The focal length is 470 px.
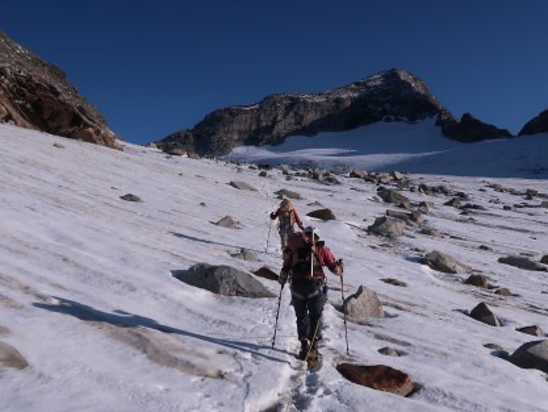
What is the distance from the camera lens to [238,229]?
48.1 feet

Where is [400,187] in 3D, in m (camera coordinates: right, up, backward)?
(9.96, 1.41, -36.80)

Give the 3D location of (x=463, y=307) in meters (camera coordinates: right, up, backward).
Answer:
(3.83, -2.05, -9.22)

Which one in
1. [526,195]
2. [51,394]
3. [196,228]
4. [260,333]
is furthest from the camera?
[526,195]

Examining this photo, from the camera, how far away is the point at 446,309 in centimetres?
880

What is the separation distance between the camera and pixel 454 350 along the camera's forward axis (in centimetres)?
658

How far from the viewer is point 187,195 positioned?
63.0 feet

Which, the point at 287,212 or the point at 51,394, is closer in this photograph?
the point at 51,394

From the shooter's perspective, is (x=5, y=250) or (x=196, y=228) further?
(x=196, y=228)

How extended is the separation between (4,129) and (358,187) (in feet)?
72.2

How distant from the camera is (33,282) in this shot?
6.78m

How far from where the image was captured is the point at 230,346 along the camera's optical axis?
19.1ft

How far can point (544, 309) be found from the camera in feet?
31.9

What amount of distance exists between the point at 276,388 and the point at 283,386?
0.41 ft

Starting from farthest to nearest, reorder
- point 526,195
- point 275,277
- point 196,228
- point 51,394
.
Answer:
1. point 526,195
2. point 196,228
3. point 275,277
4. point 51,394

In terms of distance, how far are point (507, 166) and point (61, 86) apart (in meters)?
58.8

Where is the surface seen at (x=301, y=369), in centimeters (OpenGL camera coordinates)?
(33, -192, -543)

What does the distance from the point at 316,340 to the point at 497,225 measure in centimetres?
1973

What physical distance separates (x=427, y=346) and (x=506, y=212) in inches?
948

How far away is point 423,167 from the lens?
72587mm

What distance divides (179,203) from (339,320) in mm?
10769

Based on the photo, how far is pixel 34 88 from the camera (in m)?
32.8

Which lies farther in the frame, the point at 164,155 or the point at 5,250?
the point at 164,155
